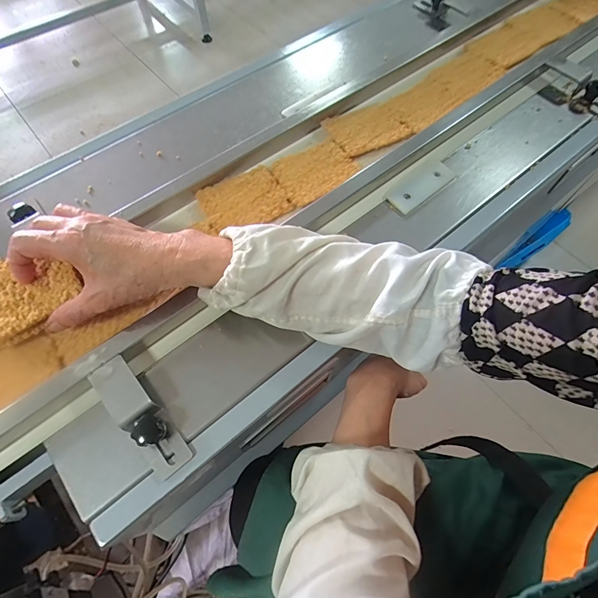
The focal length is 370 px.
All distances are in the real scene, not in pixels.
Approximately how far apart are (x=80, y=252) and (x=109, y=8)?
7.293ft

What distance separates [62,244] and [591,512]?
39.9cm

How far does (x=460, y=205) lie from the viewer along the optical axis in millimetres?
408

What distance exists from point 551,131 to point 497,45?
14.8cm

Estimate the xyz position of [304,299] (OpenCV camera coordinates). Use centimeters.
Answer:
(0.4, 0.0, 29.7)

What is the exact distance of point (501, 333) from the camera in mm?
242

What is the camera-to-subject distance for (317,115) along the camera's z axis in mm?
440

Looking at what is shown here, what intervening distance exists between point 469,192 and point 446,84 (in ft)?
0.522

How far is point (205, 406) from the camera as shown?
1.027 feet

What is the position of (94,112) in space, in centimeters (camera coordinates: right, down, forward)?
(-85.6, -77.8, 152.8)

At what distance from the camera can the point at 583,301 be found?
209 mm

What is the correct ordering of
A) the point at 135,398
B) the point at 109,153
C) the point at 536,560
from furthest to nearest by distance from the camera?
the point at 109,153 > the point at 536,560 > the point at 135,398

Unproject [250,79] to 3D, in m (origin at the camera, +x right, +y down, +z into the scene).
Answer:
(-0.065, -0.298, 0.497)

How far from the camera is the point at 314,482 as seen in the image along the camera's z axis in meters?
0.293

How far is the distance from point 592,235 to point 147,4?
2.441 metres

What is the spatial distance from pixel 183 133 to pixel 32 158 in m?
1.336

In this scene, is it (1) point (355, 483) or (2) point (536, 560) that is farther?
(2) point (536, 560)

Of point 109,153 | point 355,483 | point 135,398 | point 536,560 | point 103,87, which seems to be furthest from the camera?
point 103,87

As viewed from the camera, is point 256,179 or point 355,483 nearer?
point 355,483

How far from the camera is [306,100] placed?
0.467 m

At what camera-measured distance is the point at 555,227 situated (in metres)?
0.989

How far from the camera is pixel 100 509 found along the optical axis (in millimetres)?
279

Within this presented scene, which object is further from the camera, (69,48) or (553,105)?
(69,48)
